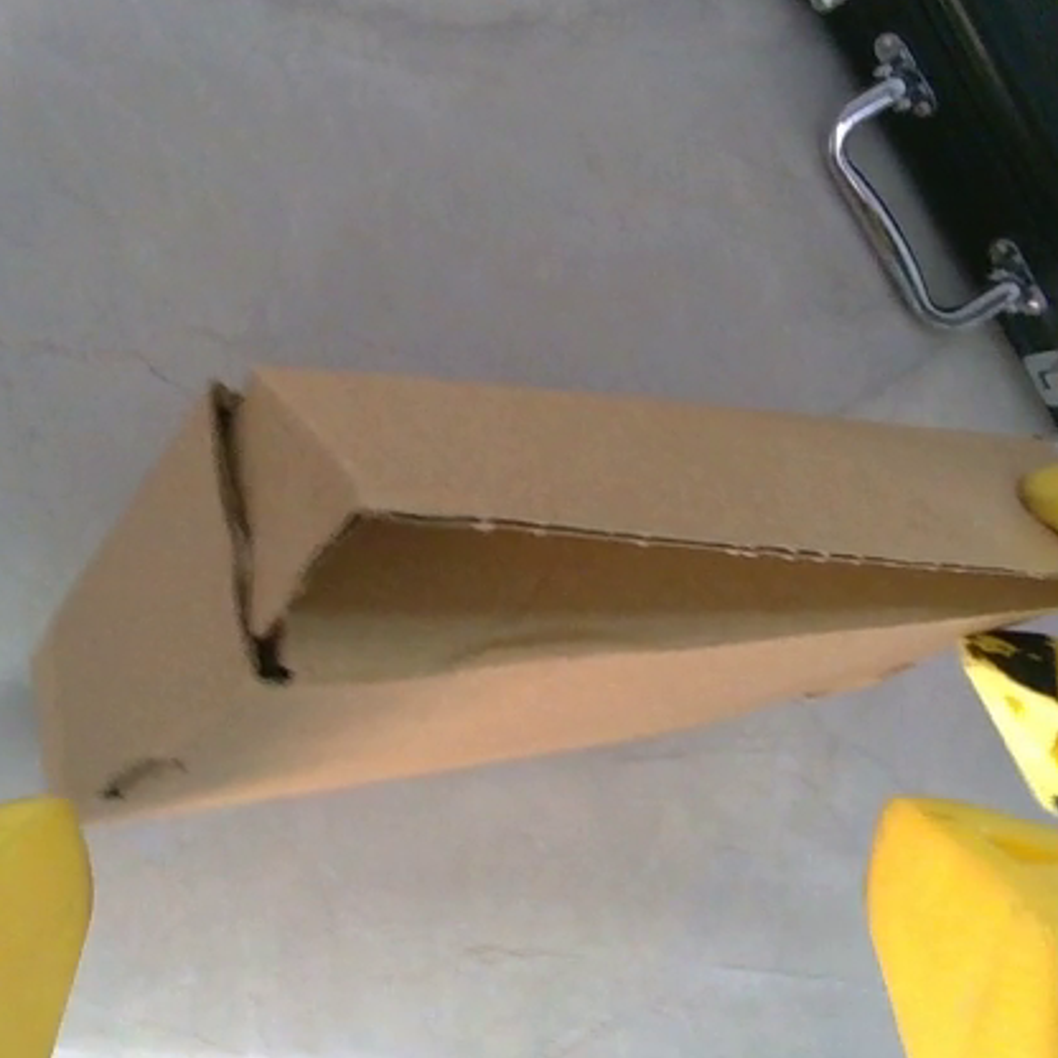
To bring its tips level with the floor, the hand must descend 18.8 cm.
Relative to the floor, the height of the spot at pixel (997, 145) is 4.5 cm.
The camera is 27.2 cm above the floor.
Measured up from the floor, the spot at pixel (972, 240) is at 1.5 cm.
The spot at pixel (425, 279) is 0.0 cm above the floor.
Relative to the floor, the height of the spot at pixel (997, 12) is 6.4 cm.
